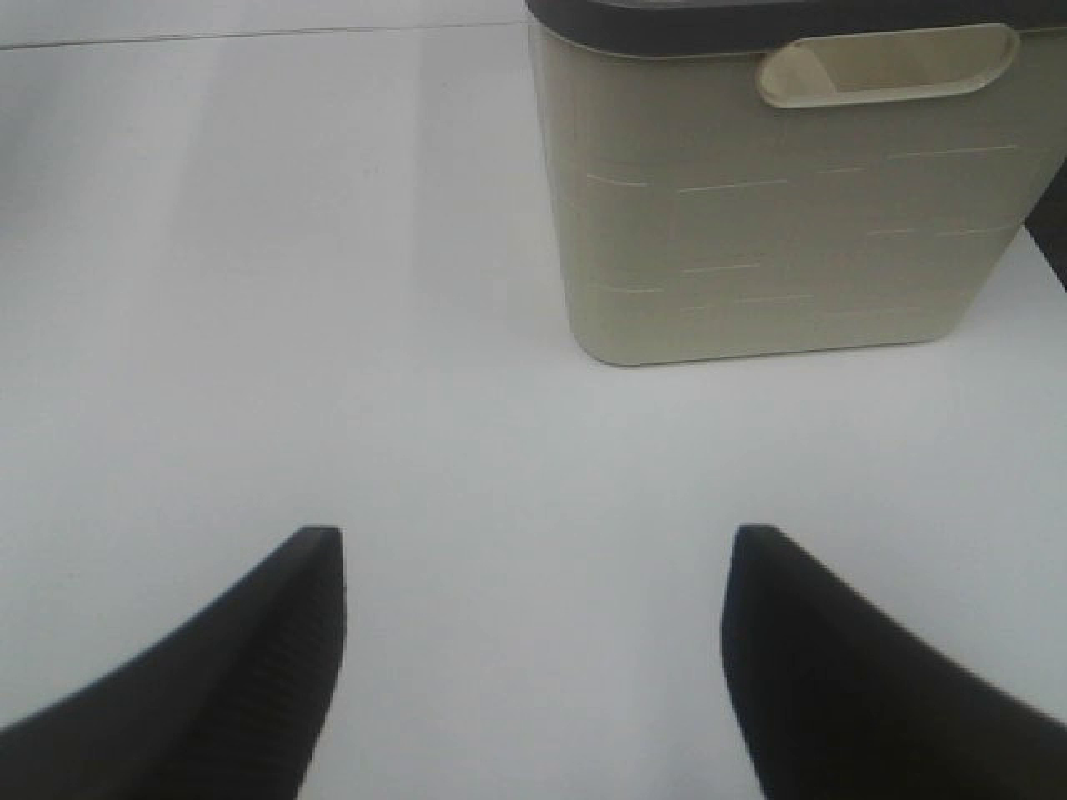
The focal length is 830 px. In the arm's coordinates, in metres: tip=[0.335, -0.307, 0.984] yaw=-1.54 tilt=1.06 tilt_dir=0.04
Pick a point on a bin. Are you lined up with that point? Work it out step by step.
Bin: pixel (786, 232)
Spot straight below the gripper: below the image
Error right in the image ≈ 0.111 m
Error up in the image ≈ 0.223 m
Image right, in the arm's axes = (cos(yaw), sin(yaw)) = (cos(-1.54), sin(-1.54)) = (0.031, -1.000)
Image up, in the arm's axes = (-sin(yaw), cos(yaw)) = (1.000, 0.031)
Move = error right * image right + error up * image up = 0.111 * (0.031, -1.000) + 0.223 * (1.000, 0.031) = (0.226, -0.104) m
Goal = tip + move = (0.335, -0.307) + (0.226, -0.104) = (0.561, -0.411) m
Length of the move = sqrt(0.226^2 + (-0.104)^2) = 0.249 m
Lined up (within 0.02 m)? 0.249 >= 0.02, so no
